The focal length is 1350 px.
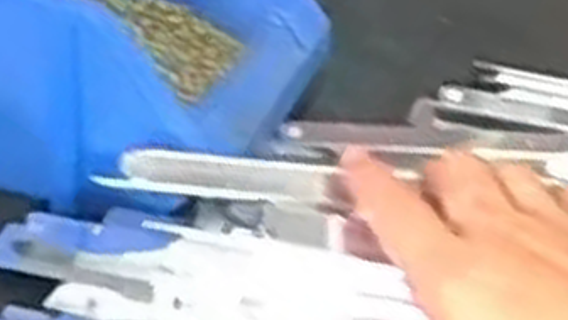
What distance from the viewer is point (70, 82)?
57.1 centimetres

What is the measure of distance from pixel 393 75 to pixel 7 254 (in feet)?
0.91

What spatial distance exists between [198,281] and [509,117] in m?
0.19

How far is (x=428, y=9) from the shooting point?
777 mm

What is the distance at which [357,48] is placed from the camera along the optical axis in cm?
76.0

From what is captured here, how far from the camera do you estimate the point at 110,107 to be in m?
0.57

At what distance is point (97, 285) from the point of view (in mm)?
551

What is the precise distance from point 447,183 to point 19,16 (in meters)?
0.19

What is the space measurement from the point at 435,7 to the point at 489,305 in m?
0.37

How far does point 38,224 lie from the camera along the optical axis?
56.7 cm

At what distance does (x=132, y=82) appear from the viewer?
0.56 metres

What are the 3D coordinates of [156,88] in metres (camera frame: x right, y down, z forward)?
(-0.053, -0.029, 0.554)

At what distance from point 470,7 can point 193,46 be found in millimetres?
195

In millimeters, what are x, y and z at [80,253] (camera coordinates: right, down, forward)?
(-84, 39, 557)

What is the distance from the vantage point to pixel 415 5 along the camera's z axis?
78.0 centimetres

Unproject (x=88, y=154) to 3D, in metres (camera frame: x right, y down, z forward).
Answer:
(-0.087, -0.002, 0.596)

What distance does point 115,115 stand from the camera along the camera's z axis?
1.891 feet
